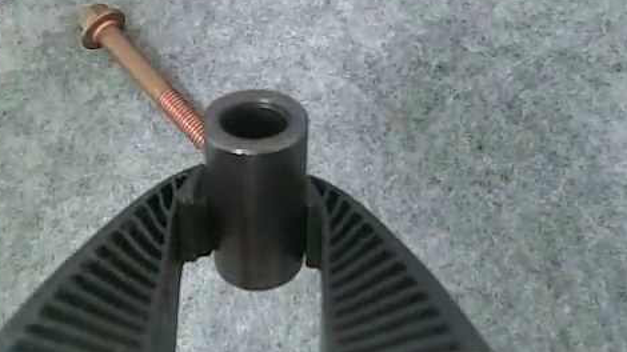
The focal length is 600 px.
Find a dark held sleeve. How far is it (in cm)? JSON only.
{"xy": [254, 191], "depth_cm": 11.0}
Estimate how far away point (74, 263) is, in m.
0.097
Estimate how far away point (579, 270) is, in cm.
20.2
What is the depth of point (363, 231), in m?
0.110
